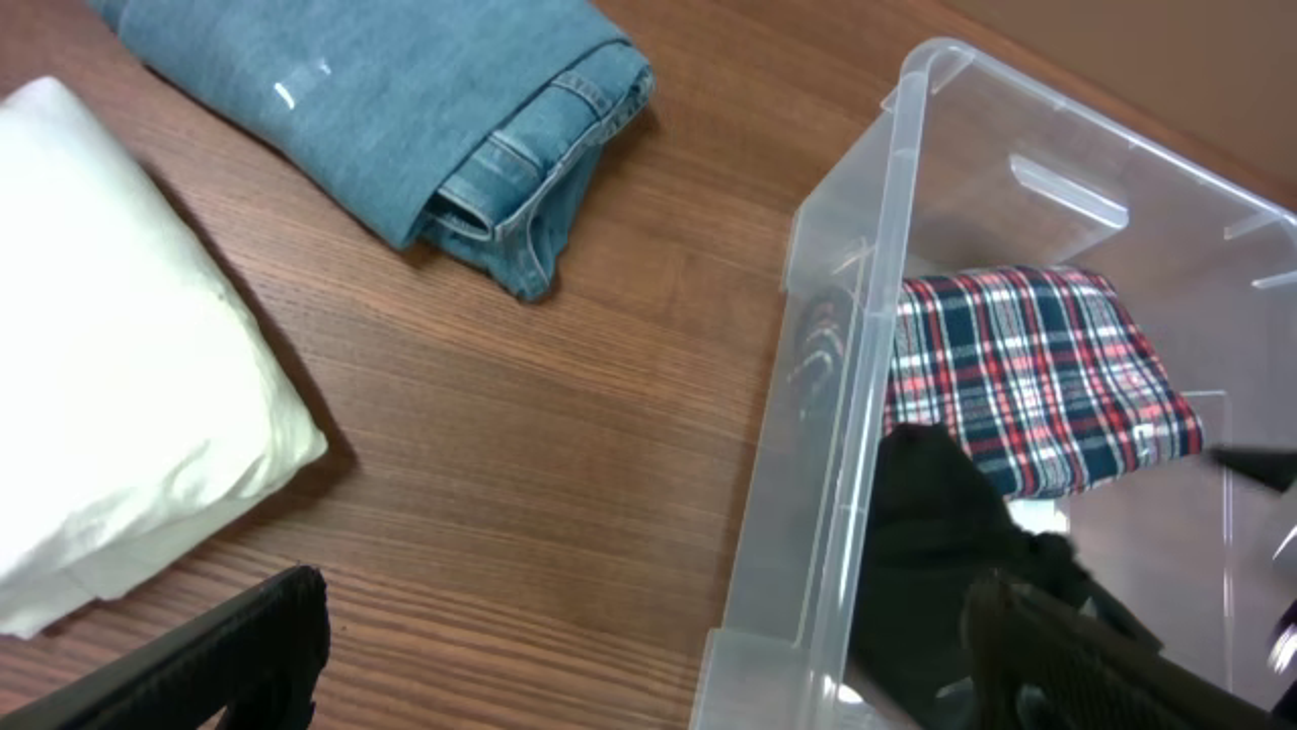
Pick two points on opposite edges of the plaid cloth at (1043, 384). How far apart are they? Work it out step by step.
Real size ≈ 13.3 cm
Opposite edges: (1043, 270), (1043, 497)
Apparent size = 497 - 270 = 227 px
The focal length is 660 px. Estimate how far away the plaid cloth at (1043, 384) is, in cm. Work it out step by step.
Depth = focal length * real size / apparent size = 660 * 13.3 / 227 = 38.7 cm
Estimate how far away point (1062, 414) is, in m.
0.371
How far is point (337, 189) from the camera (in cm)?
32.0
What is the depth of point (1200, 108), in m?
0.548
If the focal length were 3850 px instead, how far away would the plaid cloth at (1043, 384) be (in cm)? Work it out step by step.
Depth = focal length * real size / apparent size = 3850 * 13.3 / 227 = 225.6 cm
